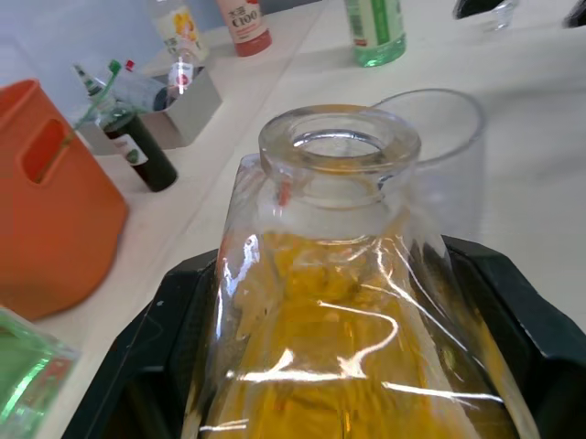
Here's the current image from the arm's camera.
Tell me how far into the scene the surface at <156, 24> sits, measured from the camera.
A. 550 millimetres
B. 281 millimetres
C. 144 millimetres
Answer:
A. 550 millimetres
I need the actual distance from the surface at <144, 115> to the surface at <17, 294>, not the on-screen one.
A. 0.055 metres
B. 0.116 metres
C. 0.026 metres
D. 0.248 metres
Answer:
D. 0.248 metres
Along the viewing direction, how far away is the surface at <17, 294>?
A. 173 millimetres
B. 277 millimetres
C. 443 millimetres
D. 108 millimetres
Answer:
B. 277 millimetres
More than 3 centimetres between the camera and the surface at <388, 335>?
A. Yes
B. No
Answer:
A. Yes
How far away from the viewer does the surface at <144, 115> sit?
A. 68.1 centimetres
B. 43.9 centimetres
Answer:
B. 43.9 centimetres
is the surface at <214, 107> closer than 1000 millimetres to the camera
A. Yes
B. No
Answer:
A. Yes
